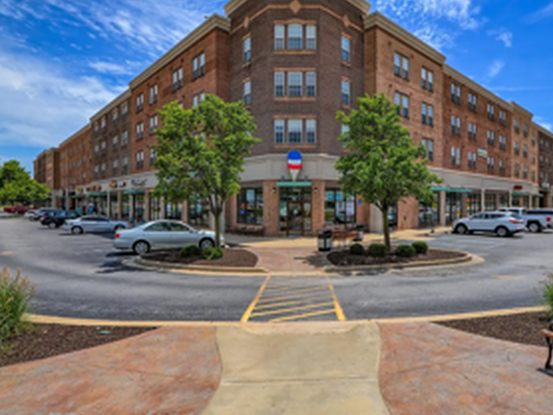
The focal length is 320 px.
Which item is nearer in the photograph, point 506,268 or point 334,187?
point 506,268

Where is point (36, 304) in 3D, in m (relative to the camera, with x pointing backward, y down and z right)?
(-8.37, 2.42, -5.98)

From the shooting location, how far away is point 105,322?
22.3ft

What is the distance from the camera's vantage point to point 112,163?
1871 inches

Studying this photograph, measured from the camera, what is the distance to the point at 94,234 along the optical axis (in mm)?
28291

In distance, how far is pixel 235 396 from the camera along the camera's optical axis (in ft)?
12.9

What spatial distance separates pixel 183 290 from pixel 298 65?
19.2 metres

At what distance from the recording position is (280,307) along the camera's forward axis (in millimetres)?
7786

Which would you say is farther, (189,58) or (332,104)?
(189,58)

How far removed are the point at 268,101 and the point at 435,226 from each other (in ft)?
67.9

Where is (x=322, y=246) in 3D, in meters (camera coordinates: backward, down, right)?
(-16.07, 1.95, 2.33)

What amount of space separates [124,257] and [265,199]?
34.2ft

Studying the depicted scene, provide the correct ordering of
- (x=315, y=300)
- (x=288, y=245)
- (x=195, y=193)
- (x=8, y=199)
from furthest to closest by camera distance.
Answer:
(x=8, y=199), (x=288, y=245), (x=195, y=193), (x=315, y=300)

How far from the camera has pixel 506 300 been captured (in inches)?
310

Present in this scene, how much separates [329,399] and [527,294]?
7.60 m

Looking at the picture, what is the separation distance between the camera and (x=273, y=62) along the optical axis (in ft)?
76.6

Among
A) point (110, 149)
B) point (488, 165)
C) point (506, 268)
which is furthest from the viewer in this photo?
point (110, 149)

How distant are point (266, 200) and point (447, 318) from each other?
17687mm

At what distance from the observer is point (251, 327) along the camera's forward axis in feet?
20.8

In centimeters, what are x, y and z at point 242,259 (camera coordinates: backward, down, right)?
(-1386, 220, -142)

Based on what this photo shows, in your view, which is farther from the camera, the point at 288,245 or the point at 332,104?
the point at 332,104

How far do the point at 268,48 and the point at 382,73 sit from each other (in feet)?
31.6

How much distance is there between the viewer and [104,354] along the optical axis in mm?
5191
